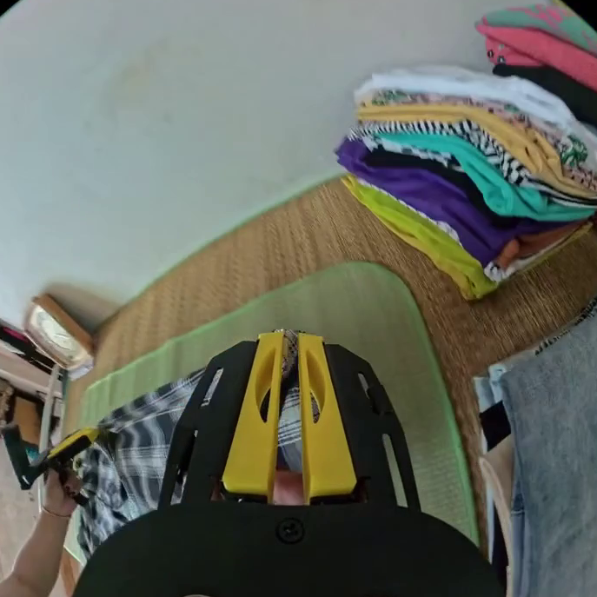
Tell me by how much point (341, 254) is farther from the camera than point (443, 427).
a: 0.178 m
b: 0.280 m
Answer: a
